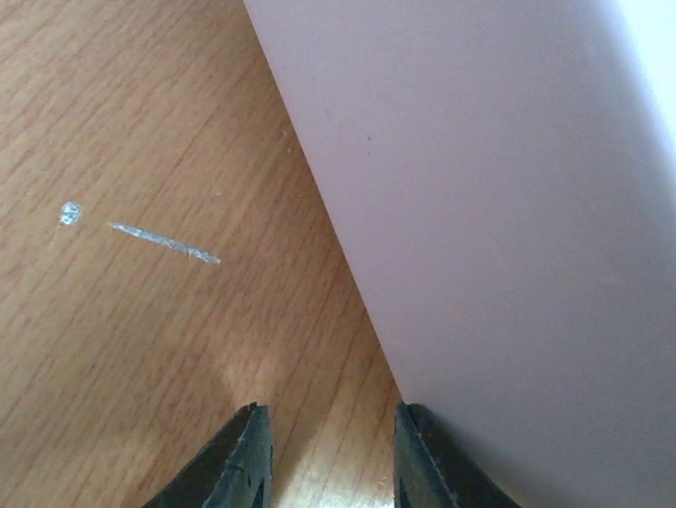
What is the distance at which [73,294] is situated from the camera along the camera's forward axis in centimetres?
8.9

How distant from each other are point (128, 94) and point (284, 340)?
6.5cm

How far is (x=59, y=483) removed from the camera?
0.08 m

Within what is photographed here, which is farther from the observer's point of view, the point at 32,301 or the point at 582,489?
the point at 32,301

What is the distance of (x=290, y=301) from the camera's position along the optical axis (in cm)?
11.0

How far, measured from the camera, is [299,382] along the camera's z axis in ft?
0.35

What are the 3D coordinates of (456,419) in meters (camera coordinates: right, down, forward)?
(0.021, 0.029, 0.082)

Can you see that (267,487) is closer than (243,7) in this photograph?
Yes

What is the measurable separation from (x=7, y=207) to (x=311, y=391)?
73mm

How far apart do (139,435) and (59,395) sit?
17 mm

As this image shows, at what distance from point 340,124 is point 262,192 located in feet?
0.12

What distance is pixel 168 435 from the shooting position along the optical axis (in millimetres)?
92

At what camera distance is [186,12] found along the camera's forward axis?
0.365 ft

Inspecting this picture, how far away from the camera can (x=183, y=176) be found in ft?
0.34

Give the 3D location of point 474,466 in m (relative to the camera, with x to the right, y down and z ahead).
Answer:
(0.019, 0.030, 0.066)

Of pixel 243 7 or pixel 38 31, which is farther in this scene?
pixel 243 7

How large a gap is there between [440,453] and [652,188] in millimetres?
47

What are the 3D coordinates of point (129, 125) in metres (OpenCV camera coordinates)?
(-0.045, -0.028, 0.100)

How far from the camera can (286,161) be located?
11.6cm

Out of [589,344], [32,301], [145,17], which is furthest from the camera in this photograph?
[145,17]

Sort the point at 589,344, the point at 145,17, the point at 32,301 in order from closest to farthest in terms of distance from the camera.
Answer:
the point at 589,344, the point at 32,301, the point at 145,17

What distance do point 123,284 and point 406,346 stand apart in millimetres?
58

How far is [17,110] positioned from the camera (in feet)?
0.30
